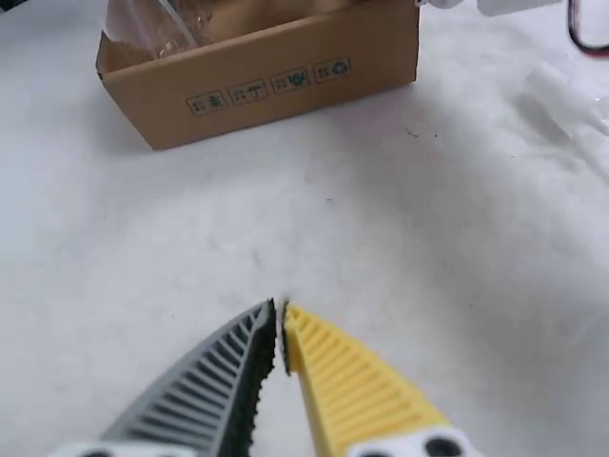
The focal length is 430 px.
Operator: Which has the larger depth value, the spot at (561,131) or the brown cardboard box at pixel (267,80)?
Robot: brown cardboard box at pixel (267,80)
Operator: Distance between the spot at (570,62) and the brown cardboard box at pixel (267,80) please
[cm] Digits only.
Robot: 16.8
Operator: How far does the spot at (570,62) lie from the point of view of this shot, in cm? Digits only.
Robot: 23.6
